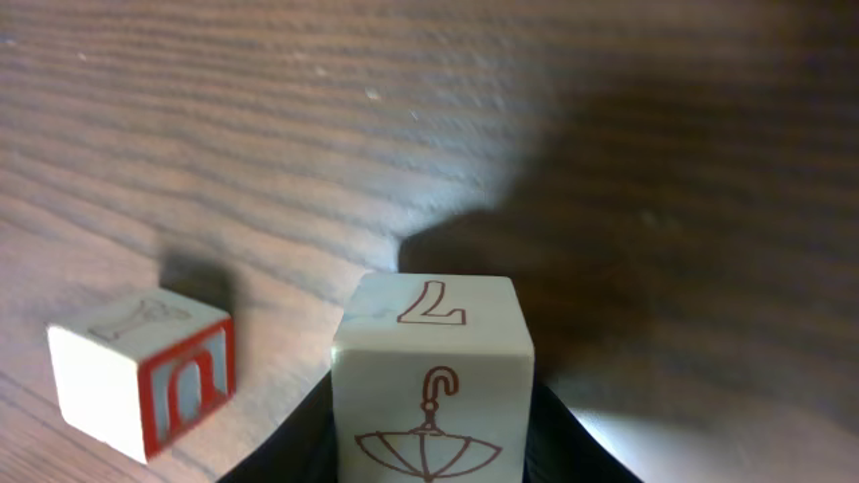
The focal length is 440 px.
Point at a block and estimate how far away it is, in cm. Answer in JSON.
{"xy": [434, 348], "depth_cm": 6.8}
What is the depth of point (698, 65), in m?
0.070
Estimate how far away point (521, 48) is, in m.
0.079
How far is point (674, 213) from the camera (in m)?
0.076
